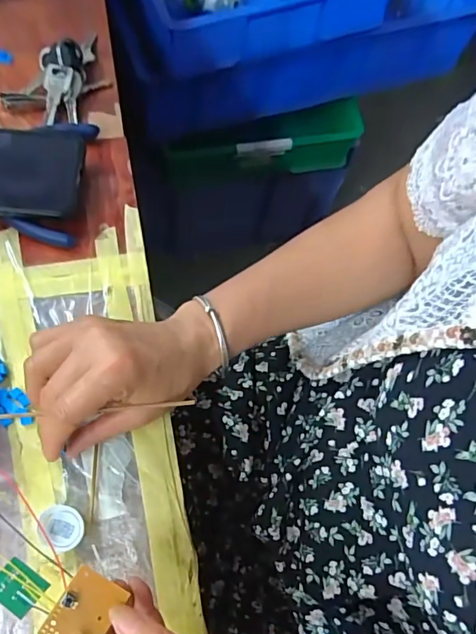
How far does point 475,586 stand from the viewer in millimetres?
209

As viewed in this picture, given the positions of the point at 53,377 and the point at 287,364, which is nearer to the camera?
the point at 53,377

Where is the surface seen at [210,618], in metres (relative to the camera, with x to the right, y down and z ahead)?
(-0.023, 0.275, 0.364)

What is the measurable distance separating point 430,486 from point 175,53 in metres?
0.75

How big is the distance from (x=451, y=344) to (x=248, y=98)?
0.79m

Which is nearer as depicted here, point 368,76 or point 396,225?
point 396,225

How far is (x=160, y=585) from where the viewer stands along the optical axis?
0.852 feet

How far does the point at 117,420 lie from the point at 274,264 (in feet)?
0.58

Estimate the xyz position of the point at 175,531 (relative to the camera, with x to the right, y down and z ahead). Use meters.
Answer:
(-0.042, 0.147, 0.282)

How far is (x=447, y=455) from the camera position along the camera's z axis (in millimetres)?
236

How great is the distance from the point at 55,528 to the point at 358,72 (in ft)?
3.15

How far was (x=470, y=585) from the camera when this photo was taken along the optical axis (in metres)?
0.21

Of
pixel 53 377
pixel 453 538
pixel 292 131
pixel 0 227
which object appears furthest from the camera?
pixel 292 131

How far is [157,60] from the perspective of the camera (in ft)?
2.77

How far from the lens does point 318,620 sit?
0.33 m

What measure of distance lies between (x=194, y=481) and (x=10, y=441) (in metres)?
0.16

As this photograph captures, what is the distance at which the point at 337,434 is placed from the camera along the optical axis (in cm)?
35.0

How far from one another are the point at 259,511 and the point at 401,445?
14.4 cm

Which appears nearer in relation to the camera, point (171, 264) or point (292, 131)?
point (292, 131)

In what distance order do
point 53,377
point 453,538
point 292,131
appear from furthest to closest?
point 292,131
point 53,377
point 453,538

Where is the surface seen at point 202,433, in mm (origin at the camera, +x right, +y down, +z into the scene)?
(-32, 105, 383)

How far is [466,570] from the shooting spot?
21.4cm

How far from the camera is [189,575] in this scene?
272 millimetres
